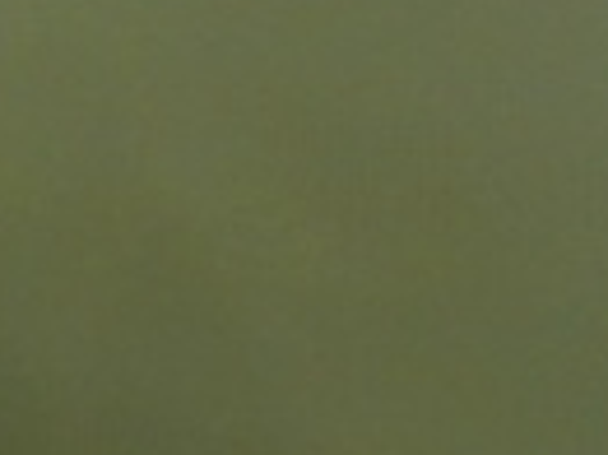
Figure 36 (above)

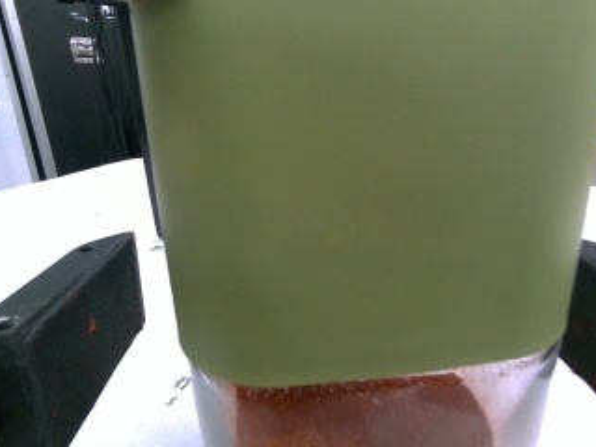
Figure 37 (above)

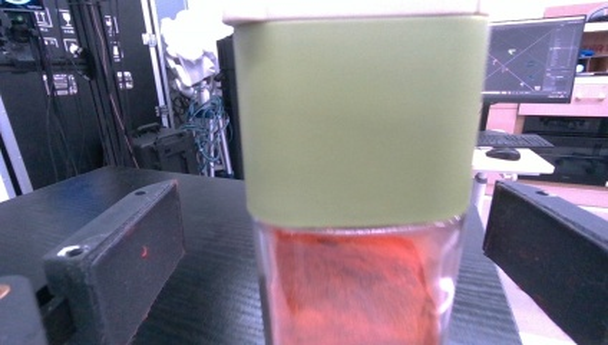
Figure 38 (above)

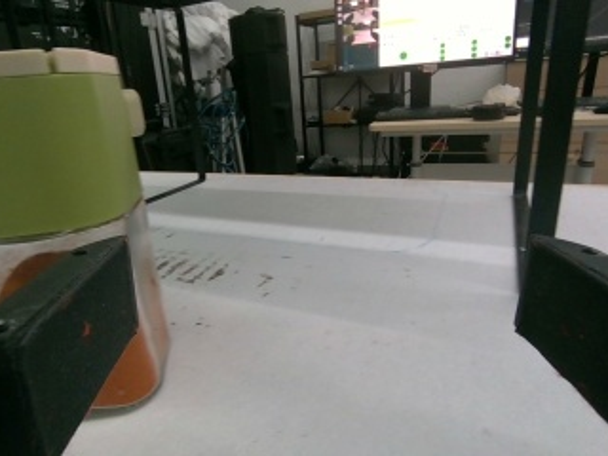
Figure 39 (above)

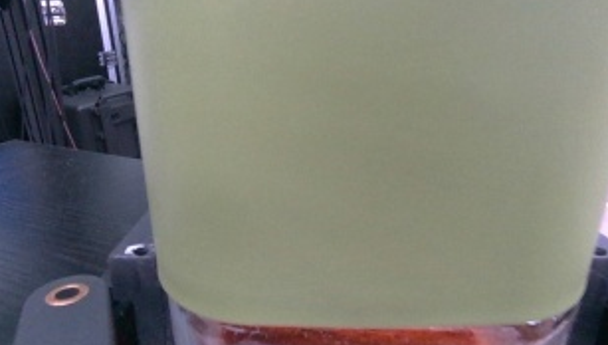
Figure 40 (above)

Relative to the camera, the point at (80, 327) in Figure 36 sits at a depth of 38 mm.
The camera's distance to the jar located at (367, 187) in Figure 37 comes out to 44 mm.
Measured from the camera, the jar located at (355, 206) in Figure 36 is 38 mm away.
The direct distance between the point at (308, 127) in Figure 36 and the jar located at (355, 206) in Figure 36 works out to 3 mm.
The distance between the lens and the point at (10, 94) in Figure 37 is 1580 mm.
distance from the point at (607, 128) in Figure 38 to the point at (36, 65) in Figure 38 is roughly 2916 mm
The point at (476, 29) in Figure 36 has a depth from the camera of 37 mm.
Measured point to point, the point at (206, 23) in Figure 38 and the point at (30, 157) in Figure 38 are 1636 mm apart.
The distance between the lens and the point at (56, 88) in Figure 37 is 1707 mm.
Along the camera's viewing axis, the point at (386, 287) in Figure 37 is 48 mm out.
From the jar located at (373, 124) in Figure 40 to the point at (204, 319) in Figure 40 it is 36 mm.
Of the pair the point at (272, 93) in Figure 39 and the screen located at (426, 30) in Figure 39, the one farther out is the point at (272, 93) in Figure 39.
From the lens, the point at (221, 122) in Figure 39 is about 2370 mm away.
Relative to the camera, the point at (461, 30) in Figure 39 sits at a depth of 1408 mm.
